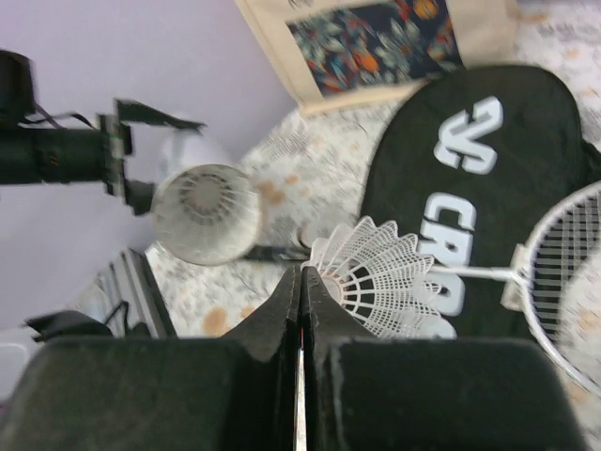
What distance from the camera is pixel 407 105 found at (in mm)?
508

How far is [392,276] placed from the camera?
0.576 ft

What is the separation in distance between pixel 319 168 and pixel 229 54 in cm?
27.6

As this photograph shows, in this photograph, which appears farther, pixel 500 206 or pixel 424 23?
pixel 424 23

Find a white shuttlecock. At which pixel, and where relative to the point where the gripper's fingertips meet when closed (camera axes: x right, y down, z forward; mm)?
(380, 276), offset (38, 3, 27)

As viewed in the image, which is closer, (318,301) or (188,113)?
(318,301)

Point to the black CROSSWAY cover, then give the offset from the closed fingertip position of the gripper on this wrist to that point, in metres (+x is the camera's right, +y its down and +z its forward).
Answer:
[470,160], offset (0.190, -0.098, 0.266)

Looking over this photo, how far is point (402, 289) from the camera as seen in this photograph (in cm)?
17.5

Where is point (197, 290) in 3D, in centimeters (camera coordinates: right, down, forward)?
(-15.6, 8.9, 53.7)

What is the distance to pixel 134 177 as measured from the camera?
0.65 meters

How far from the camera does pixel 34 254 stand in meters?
0.63

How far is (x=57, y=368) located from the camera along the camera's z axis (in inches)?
1.27

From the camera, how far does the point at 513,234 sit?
34.2 centimetres

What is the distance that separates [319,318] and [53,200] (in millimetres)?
672

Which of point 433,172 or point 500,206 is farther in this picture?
point 433,172

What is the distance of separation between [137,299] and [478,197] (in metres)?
0.52

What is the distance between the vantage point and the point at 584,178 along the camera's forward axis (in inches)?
13.19

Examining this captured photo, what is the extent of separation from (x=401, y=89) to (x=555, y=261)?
34.4 cm

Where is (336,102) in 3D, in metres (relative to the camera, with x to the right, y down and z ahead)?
(0.055, -0.214, 0.621)
